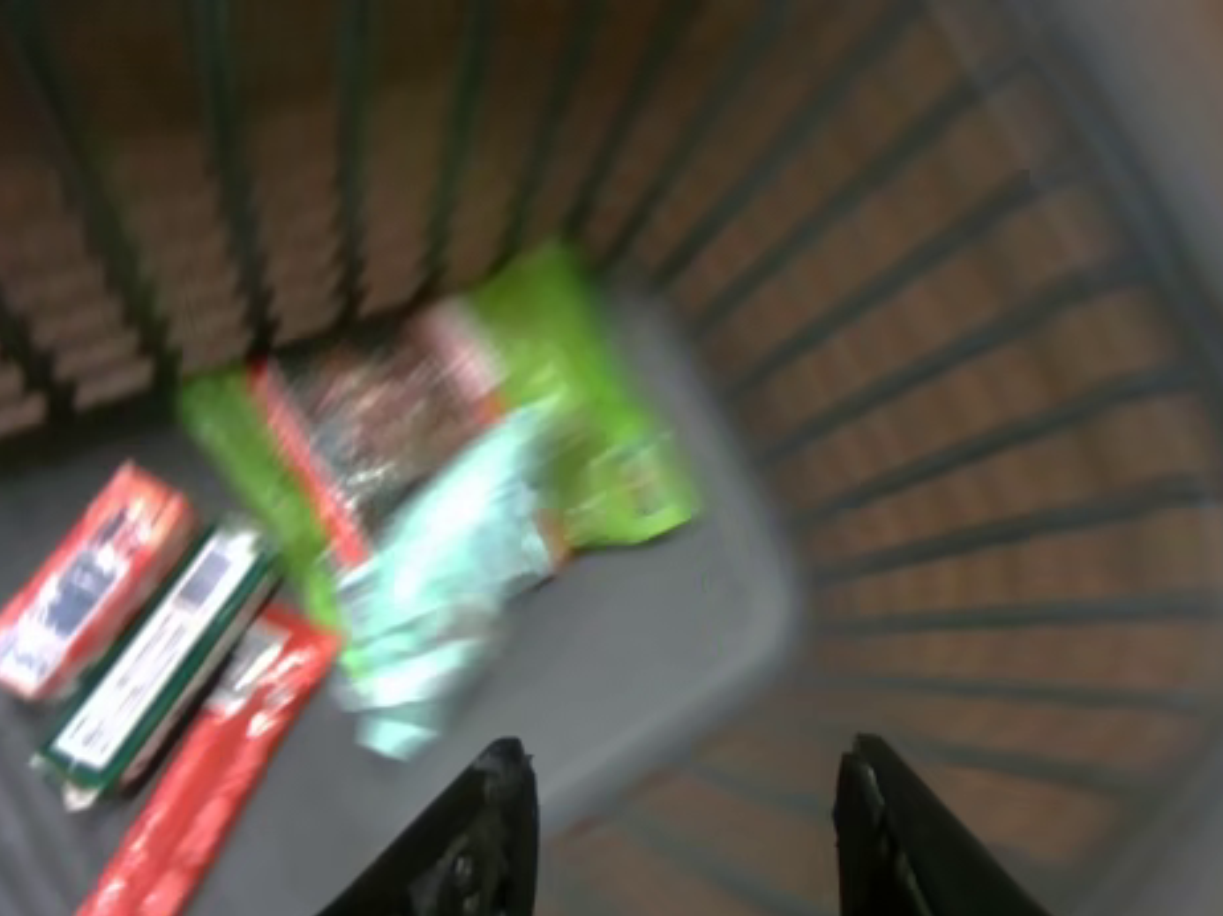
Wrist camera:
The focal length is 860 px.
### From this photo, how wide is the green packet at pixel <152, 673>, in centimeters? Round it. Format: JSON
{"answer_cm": 3}

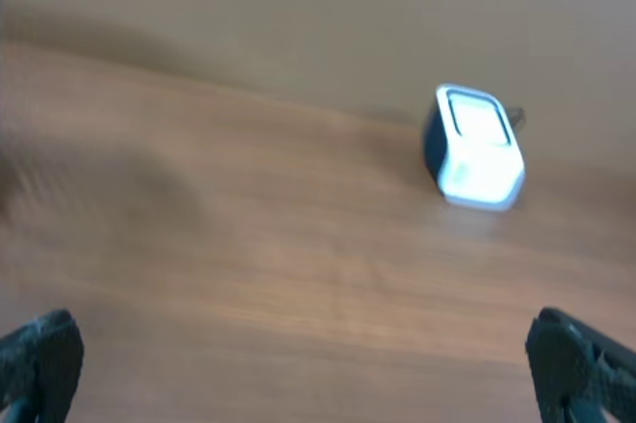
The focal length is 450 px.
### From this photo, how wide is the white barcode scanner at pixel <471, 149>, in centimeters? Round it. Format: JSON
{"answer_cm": 10}

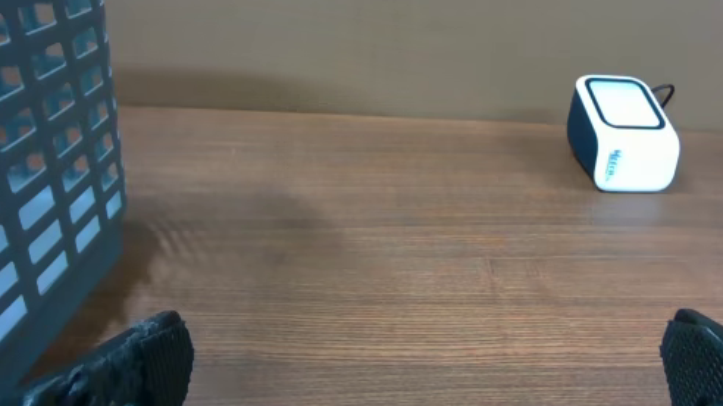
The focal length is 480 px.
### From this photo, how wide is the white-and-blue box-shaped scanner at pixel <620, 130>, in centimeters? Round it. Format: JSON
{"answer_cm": 11}

